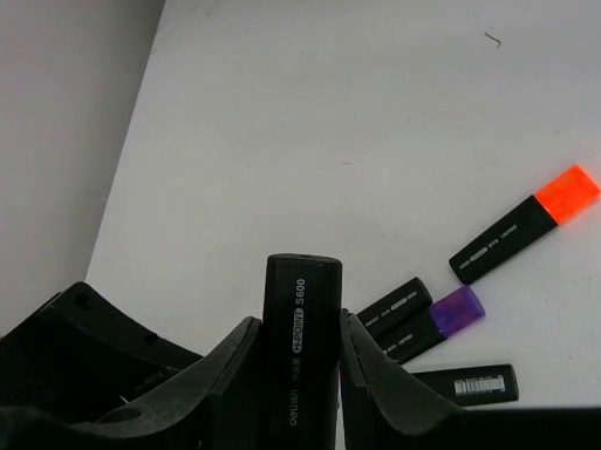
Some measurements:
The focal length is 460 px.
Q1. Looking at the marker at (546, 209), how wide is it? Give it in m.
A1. 0.025 metres or so.

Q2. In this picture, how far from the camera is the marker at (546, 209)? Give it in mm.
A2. Looks like 298 millimetres.

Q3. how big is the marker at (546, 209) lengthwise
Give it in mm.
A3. 103 millimetres, roughly.

